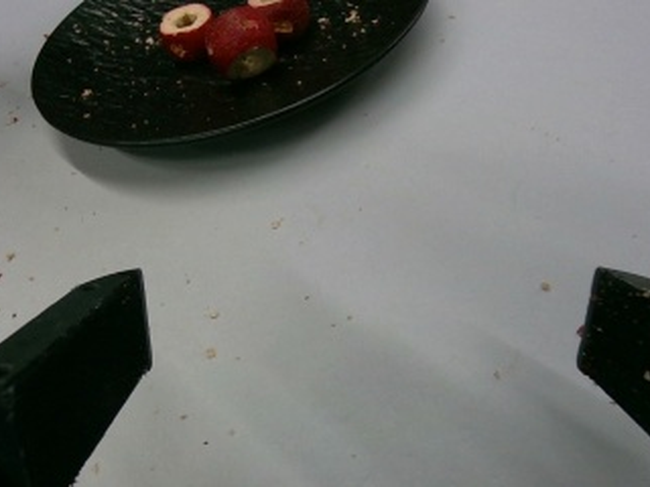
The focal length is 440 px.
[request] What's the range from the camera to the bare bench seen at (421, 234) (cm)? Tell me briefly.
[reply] It's about 14.8 cm away.
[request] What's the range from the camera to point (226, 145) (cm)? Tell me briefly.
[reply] It's about 19.6 cm away.
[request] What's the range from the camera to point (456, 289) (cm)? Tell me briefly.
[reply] It's about 13.4 cm away.
